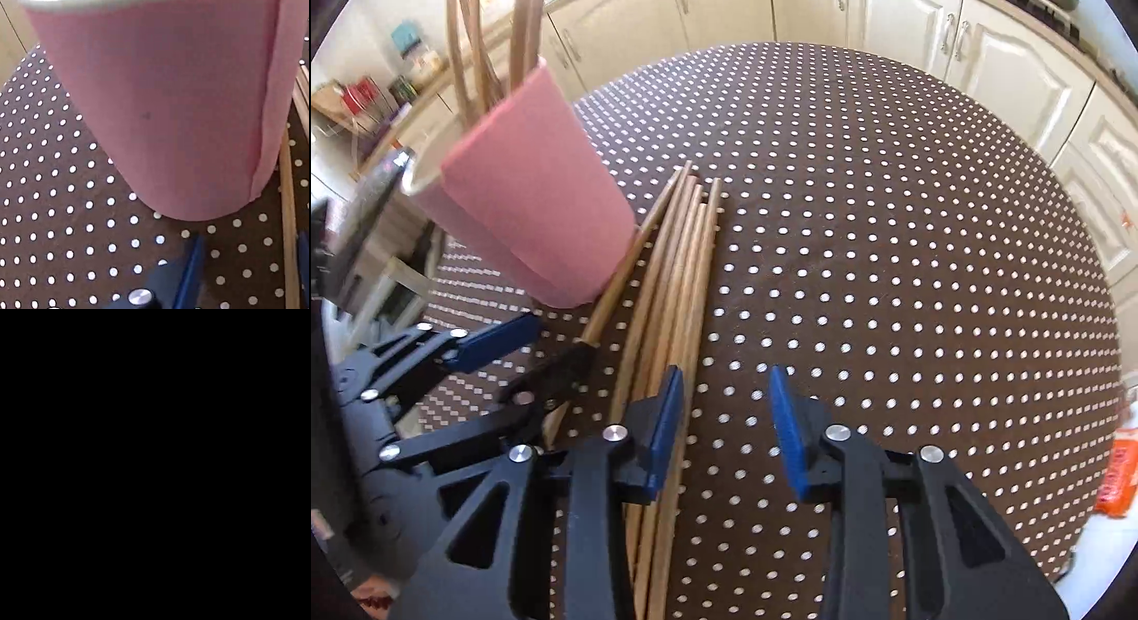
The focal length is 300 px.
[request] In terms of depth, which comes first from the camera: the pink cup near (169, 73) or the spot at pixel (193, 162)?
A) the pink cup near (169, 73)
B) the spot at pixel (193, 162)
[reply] A)
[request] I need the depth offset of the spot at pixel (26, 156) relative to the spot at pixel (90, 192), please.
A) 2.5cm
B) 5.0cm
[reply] A)
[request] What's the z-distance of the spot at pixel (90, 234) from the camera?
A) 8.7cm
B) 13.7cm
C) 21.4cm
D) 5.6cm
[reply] B)
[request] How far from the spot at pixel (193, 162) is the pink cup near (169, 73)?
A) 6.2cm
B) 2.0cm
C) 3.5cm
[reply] C)
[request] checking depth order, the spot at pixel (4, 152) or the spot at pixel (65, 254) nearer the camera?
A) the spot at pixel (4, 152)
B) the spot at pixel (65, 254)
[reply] B)
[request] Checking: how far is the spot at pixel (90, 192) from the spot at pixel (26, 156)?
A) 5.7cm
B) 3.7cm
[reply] A)
